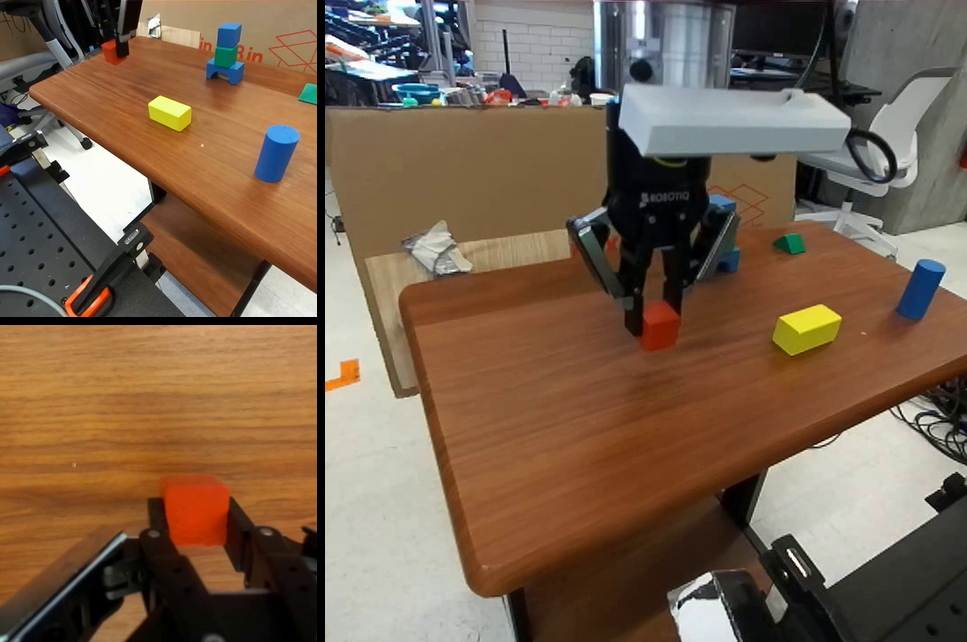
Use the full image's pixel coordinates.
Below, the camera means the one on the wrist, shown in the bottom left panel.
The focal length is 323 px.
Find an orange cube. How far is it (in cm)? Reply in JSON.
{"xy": [196, 515], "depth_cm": 15.6}
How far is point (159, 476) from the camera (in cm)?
20.1
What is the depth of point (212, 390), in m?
0.189
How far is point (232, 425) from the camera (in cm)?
19.4
